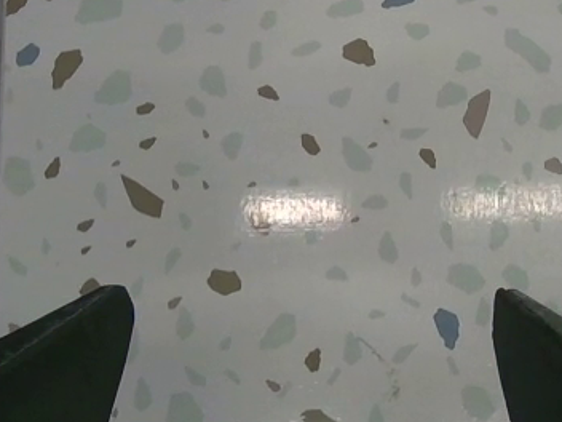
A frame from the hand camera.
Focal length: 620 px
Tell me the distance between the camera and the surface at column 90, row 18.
376 millimeters
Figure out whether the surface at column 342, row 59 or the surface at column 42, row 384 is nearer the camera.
the surface at column 42, row 384
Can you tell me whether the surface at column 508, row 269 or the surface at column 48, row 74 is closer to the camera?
the surface at column 508, row 269
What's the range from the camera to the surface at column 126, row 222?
362 millimeters
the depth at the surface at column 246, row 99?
356 millimeters
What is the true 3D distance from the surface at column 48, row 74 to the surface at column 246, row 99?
120 millimeters
